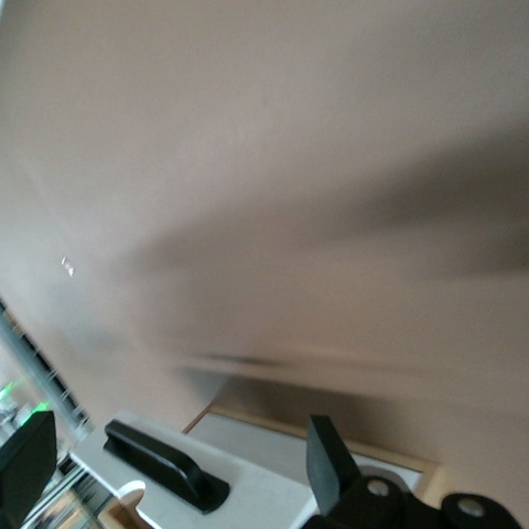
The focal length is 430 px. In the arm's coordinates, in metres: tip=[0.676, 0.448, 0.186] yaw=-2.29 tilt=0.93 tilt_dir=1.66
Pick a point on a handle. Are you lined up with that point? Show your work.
Handle: pixel (161, 463)
Going straight down, the gripper lands at: (396, 210)
Offset right in the image ≈ -0.083 m
Offset up in the image ≈ -0.233 m
Image right, in the arm's axes = (cos(yaw), sin(yaw)) = (cos(-2.29), sin(-2.29)) = (-0.659, -0.752)
Image up, in the arm's axes = (-sin(yaw), cos(yaw)) = (0.752, -0.659)
Move = offset right × image right + offset up × image up = -0.083 × (-0.659, -0.752) + (-0.233) × (0.752, -0.659) = (-0.121, 0.216) m
Goal = tip + move = (0.676, 0.448) + (-0.121, 0.216) = (0.555, 0.664) m
Length of the move = √((-0.121)² + 0.216²) = 0.248 m
Lined up (within 0.02 m)? 0.248 ≥ 0.02, so no
